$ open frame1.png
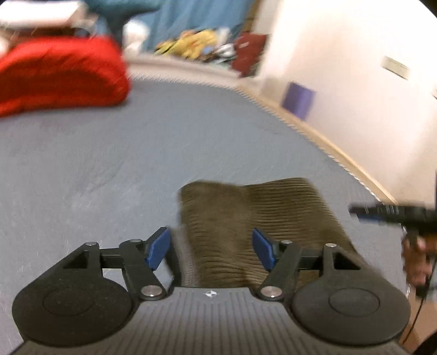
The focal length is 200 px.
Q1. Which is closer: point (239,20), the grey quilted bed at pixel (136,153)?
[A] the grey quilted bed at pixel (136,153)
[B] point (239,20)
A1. [A] the grey quilted bed at pixel (136,153)

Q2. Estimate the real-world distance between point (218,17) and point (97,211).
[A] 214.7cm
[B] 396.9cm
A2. [A] 214.7cm

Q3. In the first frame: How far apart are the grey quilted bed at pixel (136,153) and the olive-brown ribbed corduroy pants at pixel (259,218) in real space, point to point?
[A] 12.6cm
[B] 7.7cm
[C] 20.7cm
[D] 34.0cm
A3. [D] 34.0cm

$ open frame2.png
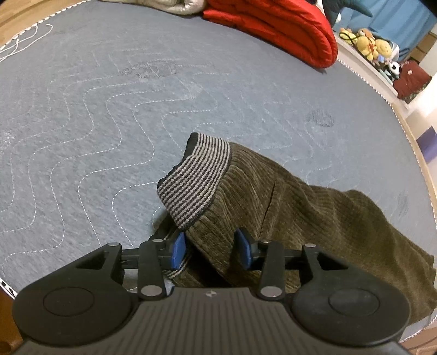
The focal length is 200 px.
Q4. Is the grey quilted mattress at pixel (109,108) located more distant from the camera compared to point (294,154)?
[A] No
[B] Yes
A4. [A] No

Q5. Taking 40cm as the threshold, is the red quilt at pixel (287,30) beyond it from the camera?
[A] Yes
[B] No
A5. [A] Yes

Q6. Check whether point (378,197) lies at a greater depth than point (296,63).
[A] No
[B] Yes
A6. [A] No

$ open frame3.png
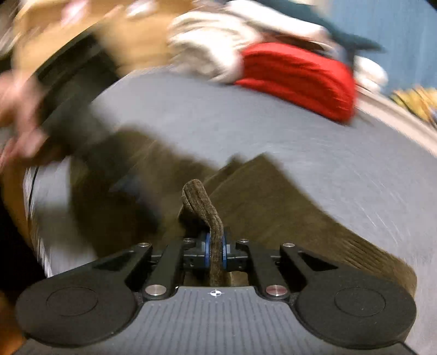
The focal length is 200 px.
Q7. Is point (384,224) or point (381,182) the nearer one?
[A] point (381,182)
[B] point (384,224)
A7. [B] point (384,224)

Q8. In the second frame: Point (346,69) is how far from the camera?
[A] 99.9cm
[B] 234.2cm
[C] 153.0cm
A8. [A] 99.9cm

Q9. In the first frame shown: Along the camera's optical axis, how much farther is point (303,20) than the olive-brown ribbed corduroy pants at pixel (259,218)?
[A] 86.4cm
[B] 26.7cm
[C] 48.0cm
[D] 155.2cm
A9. [A] 86.4cm

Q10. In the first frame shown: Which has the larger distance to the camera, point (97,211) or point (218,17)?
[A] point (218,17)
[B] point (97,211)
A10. [A] point (218,17)

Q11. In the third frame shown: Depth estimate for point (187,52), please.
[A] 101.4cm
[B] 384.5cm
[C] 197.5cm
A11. [A] 101.4cm

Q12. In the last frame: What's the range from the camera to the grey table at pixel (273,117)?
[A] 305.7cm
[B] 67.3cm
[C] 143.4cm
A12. [B] 67.3cm

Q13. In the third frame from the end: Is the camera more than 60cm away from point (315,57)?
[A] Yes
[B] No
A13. [A] Yes

